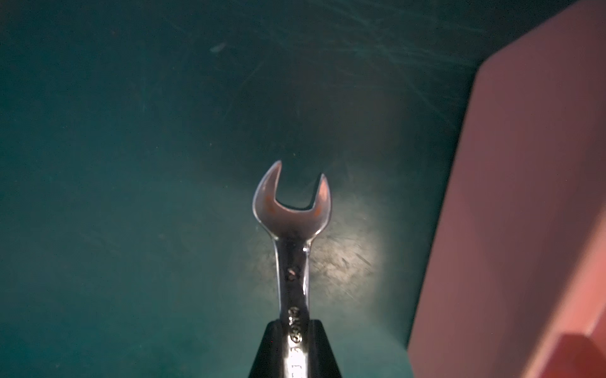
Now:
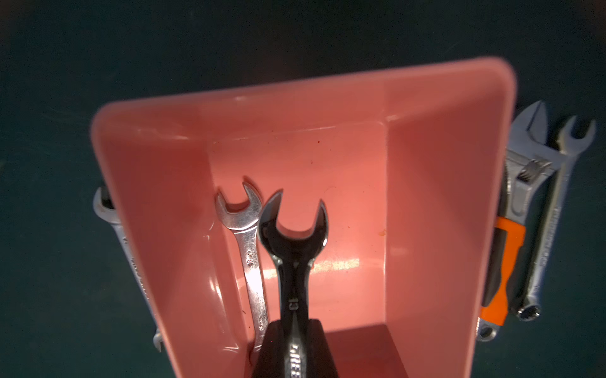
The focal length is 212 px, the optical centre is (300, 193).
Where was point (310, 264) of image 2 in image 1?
moved
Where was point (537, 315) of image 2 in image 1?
out of view
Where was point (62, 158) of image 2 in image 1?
[283, 58]
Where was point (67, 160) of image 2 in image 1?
[288, 62]
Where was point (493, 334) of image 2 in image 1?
out of view
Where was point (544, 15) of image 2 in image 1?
out of view
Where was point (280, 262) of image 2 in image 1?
moved
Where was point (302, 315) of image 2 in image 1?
on the gripper
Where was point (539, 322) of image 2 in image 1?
out of view
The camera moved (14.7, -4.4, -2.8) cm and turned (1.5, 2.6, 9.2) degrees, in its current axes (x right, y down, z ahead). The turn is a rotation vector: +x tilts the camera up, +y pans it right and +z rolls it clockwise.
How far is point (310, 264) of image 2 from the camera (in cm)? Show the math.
Same point in image 1: it moved, so can't triangulate
Depth: about 9.8 cm
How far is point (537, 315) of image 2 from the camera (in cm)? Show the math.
Same point in image 1: out of view, so can't triangulate
Depth: about 21.2 cm
